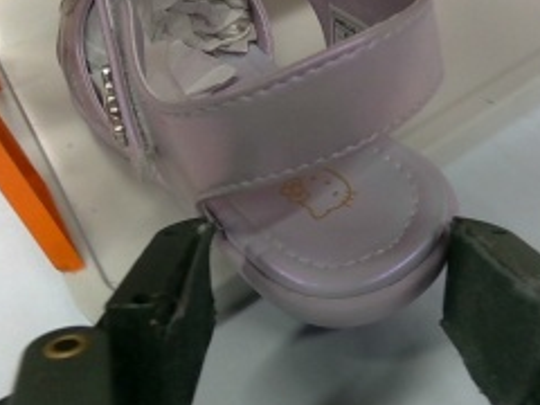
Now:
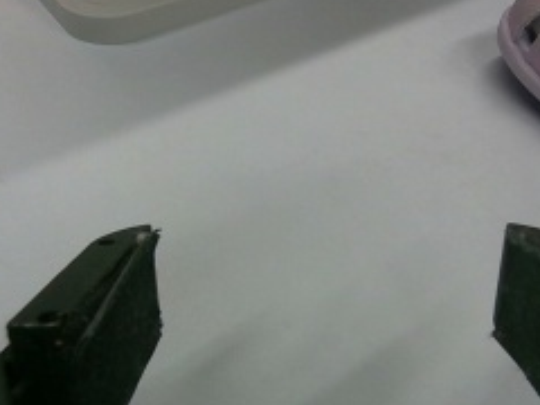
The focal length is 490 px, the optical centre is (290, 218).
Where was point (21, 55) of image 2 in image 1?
hidden
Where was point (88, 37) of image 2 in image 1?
hidden
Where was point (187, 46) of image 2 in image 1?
[261, 337]
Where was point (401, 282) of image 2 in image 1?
out of view
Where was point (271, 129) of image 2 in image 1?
out of view
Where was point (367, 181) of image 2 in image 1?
out of view
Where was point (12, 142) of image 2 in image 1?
out of view
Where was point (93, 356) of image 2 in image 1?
on the gripper
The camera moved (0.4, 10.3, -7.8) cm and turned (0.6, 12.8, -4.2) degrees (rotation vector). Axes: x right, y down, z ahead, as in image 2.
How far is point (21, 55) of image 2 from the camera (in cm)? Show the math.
Match in image 1: hidden, so can't triangulate
Estimated depth ≈ 19.1 cm
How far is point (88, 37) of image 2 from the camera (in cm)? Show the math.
Match in image 1: hidden, so can't triangulate
Estimated depth ≈ 19.7 cm
